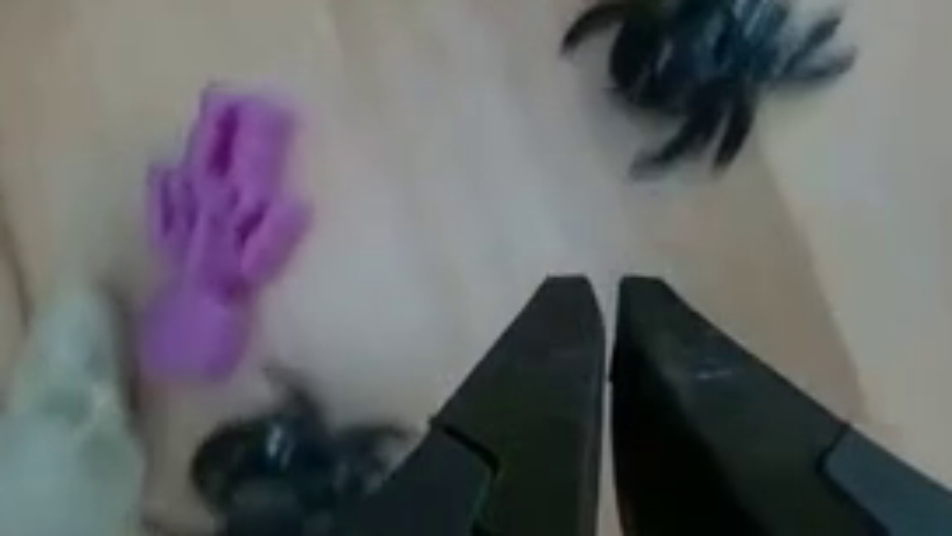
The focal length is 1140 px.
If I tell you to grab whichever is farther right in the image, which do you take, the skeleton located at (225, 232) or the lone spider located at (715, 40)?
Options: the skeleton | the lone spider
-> the lone spider
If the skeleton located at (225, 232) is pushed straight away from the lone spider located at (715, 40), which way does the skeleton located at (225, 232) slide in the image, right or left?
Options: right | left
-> left
